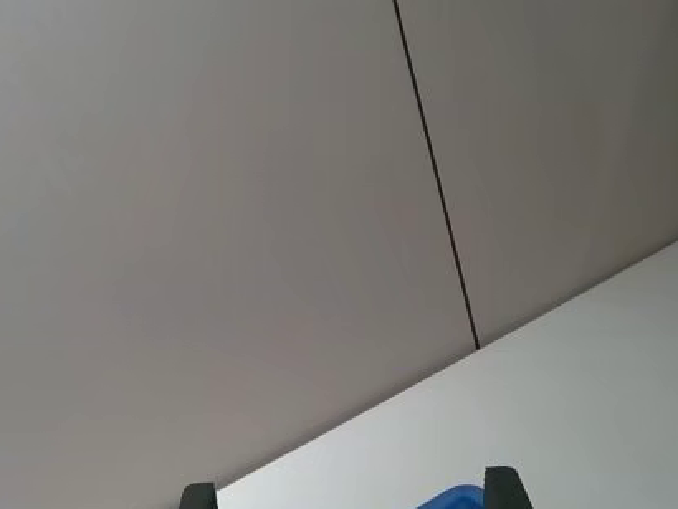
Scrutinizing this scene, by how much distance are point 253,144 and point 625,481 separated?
14.44 inches

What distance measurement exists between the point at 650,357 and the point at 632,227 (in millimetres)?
215

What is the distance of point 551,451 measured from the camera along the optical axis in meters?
0.483

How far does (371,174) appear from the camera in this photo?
58.2 cm

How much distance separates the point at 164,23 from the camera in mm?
484

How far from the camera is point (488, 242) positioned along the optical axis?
651 mm

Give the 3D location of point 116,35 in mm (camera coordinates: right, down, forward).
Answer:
(-161, -158, 470)

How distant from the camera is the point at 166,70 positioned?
0.489m

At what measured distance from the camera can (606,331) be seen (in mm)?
624

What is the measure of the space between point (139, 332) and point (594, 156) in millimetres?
492

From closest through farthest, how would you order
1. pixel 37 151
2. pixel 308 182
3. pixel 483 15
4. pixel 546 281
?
pixel 37 151 → pixel 308 182 → pixel 483 15 → pixel 546 281

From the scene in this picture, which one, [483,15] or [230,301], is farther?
[483,15]

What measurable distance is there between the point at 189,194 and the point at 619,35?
0.471m

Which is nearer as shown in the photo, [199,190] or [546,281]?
[199,190]

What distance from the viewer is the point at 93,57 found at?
46.4 cm

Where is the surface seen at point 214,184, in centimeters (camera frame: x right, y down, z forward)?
(-9.9, -5.5, 51.7)

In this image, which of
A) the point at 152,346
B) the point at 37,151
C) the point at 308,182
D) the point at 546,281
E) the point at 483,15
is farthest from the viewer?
the point at 546,281

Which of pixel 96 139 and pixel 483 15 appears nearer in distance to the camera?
pixel 96 139

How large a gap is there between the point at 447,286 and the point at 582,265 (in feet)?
0.579

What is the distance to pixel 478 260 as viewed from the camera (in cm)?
64.9

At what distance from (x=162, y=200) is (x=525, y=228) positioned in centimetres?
36.6

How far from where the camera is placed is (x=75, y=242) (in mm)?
468

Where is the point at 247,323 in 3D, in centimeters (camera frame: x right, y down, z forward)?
(-7.7, 5.8, 54.3)
